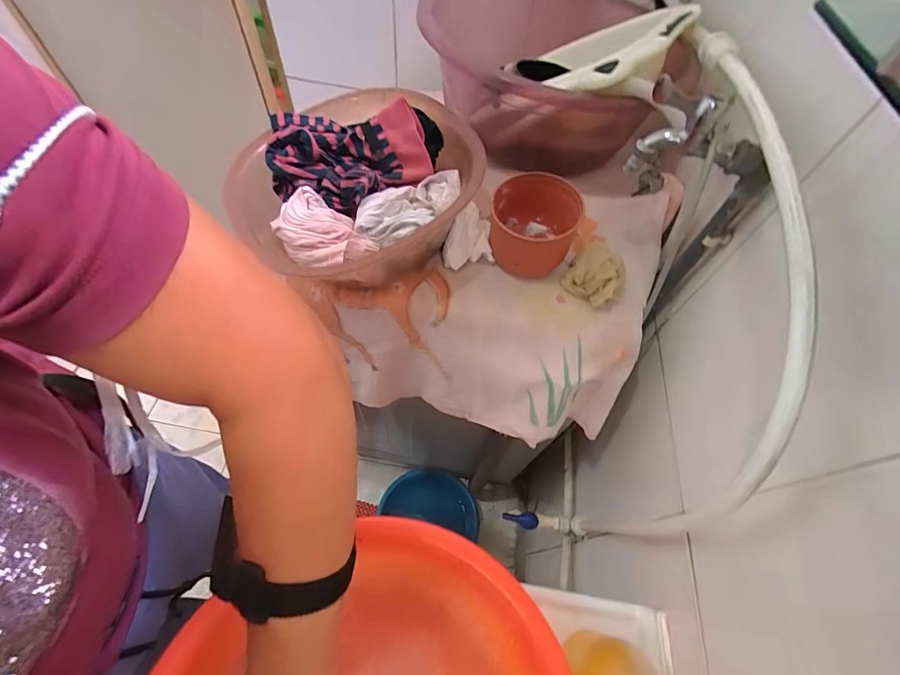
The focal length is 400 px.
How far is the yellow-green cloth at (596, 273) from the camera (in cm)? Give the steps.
Endpoints: (606, 244), (572, 295)
Real size ≈ 7.4 cm
Apparent size = sqrt((606 - 572)^2 + (295 - 244)^2) = 61 px
Depth = focal length * real size / apparent size = 400 * 7.4 / 61 = 48.5 cm
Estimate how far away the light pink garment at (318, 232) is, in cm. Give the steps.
Endpoints: (300, 187), (367, 254)
Real size ≈ 10.8 cm
Apparent size = sqrt((367 - 300)^2 + (254 - 187)^2) = 95 px
Depth = focal length * real size / apparent size = 400 * 10.8 / 95 = 45.5 cm
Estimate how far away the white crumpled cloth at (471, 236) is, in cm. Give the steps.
Endpoints: (472, 202), (472, 263)
Real size ≈ 7.8 cm
Apparent size = 263 - 202 = 61 px
Depth = focal length * real size / apparent size = 400 * 7.8 / 61 = 51.1 cm
